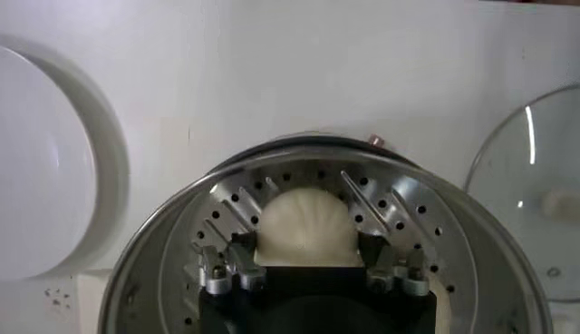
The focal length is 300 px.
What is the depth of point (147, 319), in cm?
22.8
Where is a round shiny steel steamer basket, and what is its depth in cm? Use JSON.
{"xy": [408, 207], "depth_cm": 24.4}
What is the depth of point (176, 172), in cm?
39.4
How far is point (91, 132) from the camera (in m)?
0.39
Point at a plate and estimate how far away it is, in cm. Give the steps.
Pixel: (47, 162)
Edge pixels: (48, 77), (48, 270)
Apparent span = 270 − 77 = 193 px
Real span ≈ 26.4 cm
Depth = focal length × real span / apparent span = 300 × 26.4 / 193 = 41.0 cm
